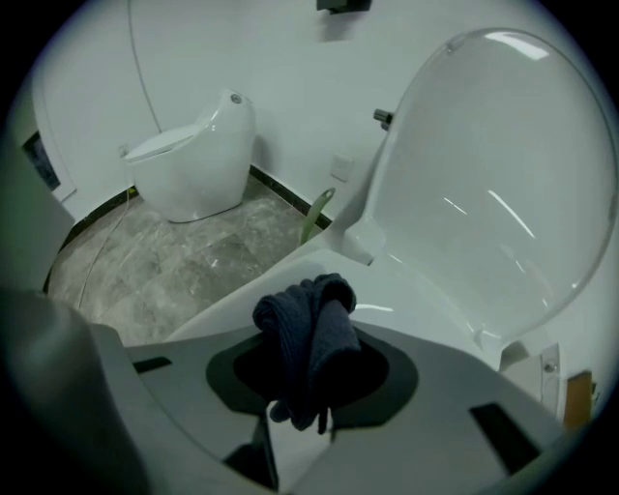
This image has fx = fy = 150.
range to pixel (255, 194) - 934mm
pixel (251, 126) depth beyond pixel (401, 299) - 410mm
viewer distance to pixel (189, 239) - 616mm
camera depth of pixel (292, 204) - 902mm
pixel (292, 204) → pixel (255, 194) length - 279mm
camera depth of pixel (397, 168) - 148mm
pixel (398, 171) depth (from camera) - 149mm
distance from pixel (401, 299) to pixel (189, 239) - 872mm
